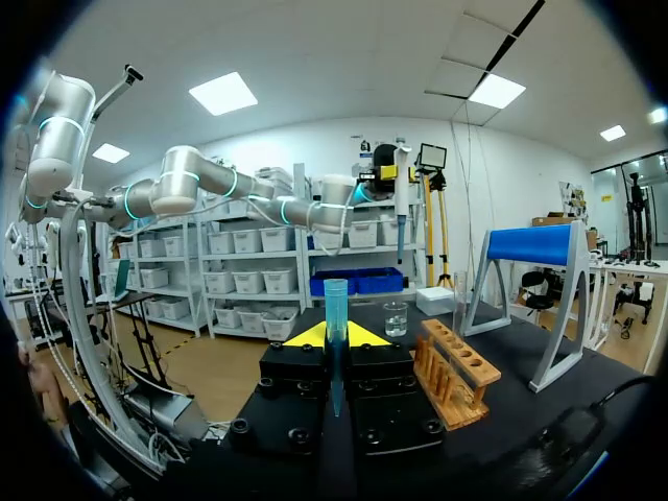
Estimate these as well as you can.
Prompt: How much distance separates the camera from pixel <205, 324>? A rough figure will do. Tell me briefly.
Response: The range from the camera to pixel <205, 324> is 2.2 m.

Prompt: How much distance separates the camera from pixel <268, 239>? A rough figure will do. Tell me briefly.
Response: The range from the camera to pixel <268, 239> is 2.1 m.

Prompt: How much distance separates the camera from pixel <237, 256>? A rough figure will do. Tell me briefly.
Response: The range from the camera to pixel <237, 256> is 2.0 m.

Prompt: How much distance separates the camera from pixel <500, 126>? A rough figure will do. Tell me briefly.
Response: The range from the camera to pixel <500, 126> is 2.3 m.

